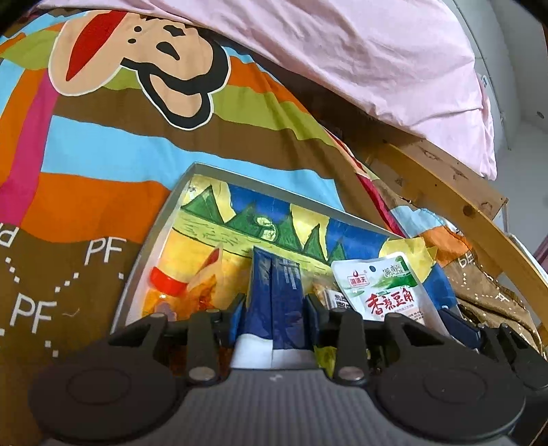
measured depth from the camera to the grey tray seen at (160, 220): 17.8 cm
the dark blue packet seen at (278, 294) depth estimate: 14.2 cm
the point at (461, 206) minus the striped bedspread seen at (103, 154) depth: 22.7 cm
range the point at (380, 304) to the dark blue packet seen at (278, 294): 11.0 cm
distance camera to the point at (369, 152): 64.9 cm
